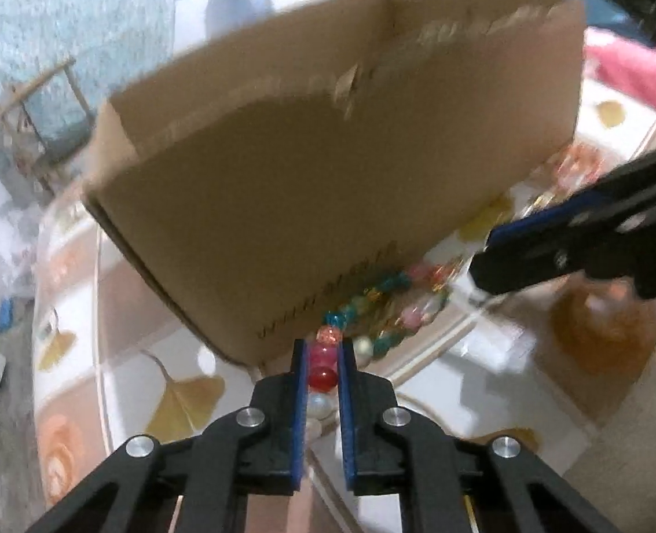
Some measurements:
Checking the spot at <50, 126> against the spot at <338, 106>, the farther from the camera turns out to be the spot at <50, 126>.
The spot at <318, 367> and the spot at <345, 510> are 60 millimeters apart.
Seen from the camera, the spot at <578, 25> lies at a depth of 146 millimeters.
Judging by eye, the spot at <345, 510> is 112 millimeters from the camera.
